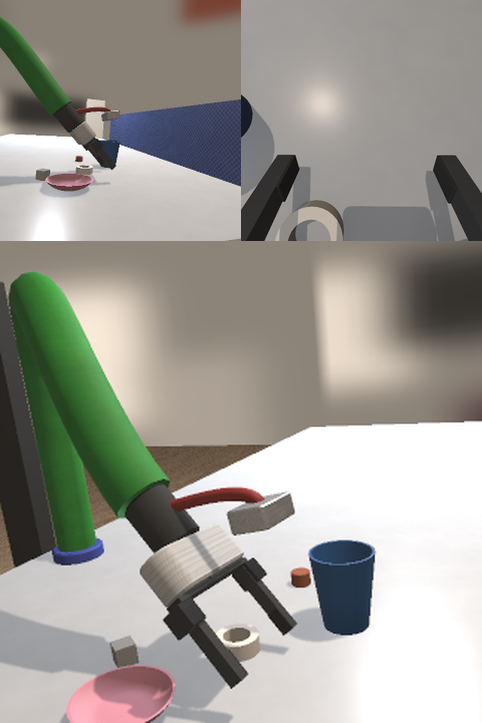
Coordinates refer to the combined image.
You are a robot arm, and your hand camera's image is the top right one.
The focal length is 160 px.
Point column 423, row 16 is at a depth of 198 millimeters.
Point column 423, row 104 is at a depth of 175 millimeters.
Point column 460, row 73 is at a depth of 186 millimeters.
